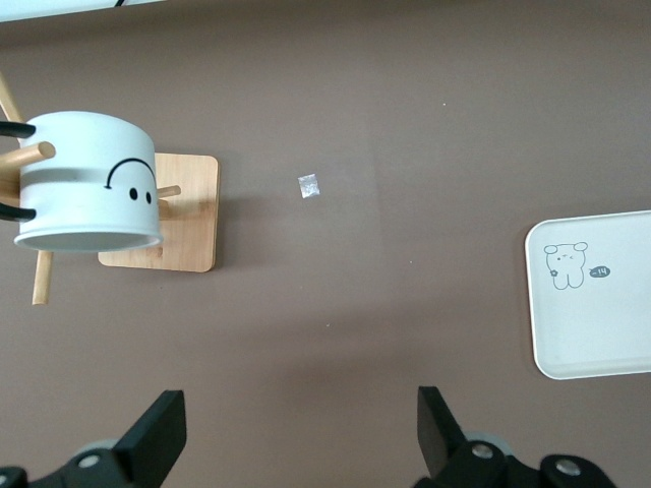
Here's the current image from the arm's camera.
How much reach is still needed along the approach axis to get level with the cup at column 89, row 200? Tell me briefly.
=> 10.2 cm ahead.
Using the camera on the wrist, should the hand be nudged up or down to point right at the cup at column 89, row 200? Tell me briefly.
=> It has to go up to point at the cup at column 89, row 200.
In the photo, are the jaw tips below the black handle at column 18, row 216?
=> Yes.
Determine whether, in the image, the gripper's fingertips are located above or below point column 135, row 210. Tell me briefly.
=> In the image, the gripper's fingertips are below point column 135, row 210.
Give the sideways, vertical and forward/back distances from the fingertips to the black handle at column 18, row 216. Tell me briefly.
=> About 18.4 cm to the left, 7.5 cm up and 8.7 cm forward.
